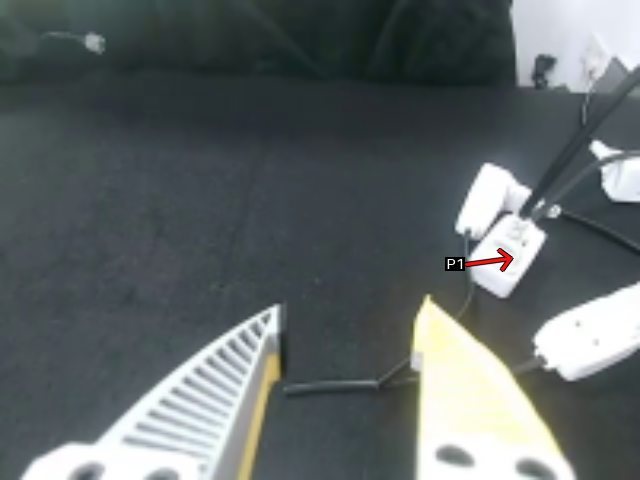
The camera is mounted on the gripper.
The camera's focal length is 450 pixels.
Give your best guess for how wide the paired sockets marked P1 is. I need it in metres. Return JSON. {"value_m": 0.03}
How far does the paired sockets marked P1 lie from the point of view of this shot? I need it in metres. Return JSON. {"value_m": 0.25}
